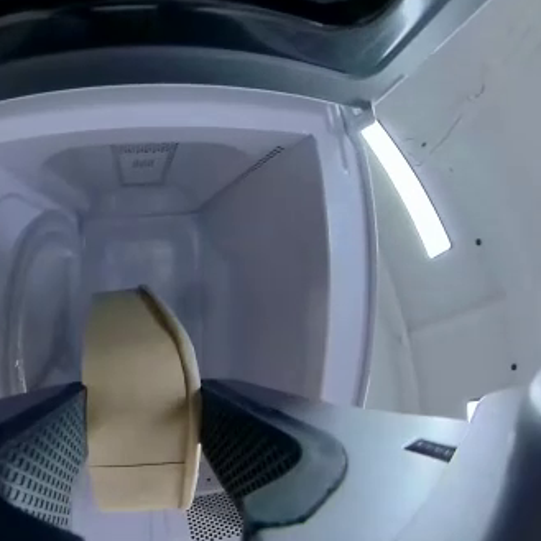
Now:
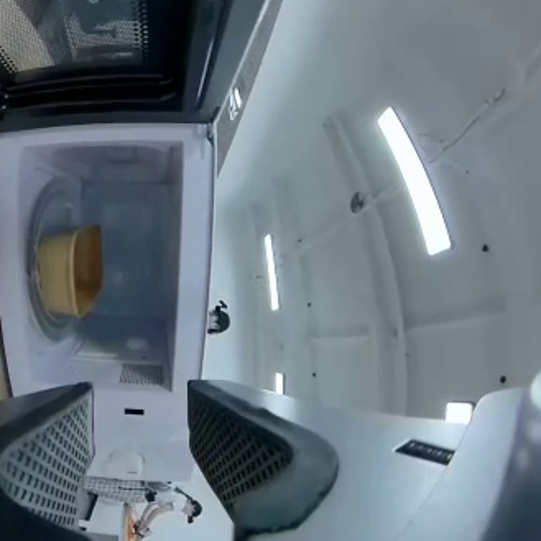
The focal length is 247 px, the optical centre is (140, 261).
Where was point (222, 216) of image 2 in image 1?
hidden
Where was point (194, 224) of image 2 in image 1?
[344, 294]
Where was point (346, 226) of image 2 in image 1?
hidden
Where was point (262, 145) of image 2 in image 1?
hidden
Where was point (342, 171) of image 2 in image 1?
hidden
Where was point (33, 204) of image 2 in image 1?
[5, 267]
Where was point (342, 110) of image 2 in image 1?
hidden
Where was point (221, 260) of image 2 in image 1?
hidden
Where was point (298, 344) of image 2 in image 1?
hidden
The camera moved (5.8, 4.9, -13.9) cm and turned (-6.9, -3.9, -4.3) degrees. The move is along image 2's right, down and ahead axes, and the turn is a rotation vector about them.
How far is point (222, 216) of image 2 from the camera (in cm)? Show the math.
In image 1: hidden, so can't triangulate
Estimated depth ≈ 502.3 cm
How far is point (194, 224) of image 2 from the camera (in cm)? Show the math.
In image 1: (344, 294)
Lens distortion: too large to triangulate
Estimated depth ≈ 24.0 cm
